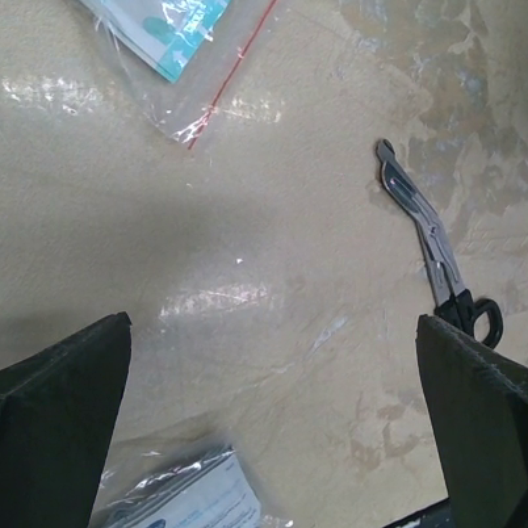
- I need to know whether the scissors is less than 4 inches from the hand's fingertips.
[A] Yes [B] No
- [B] No
